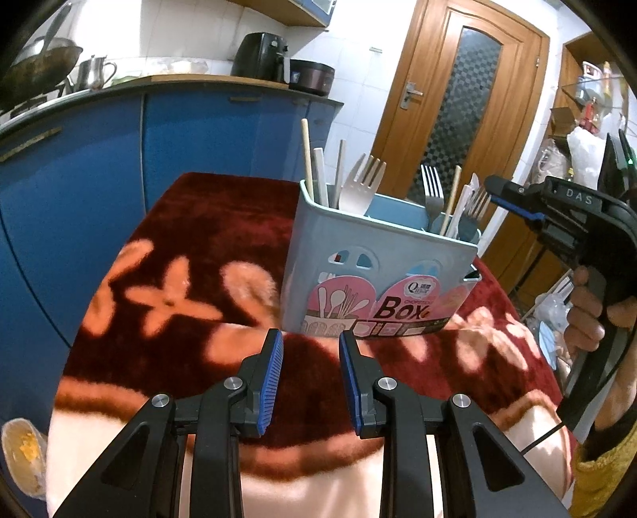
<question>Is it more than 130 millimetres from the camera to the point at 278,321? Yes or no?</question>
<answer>yes</answer>
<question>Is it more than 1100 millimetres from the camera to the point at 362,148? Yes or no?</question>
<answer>yes</answer>
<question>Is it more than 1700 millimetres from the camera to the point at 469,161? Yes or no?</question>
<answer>no</answer>
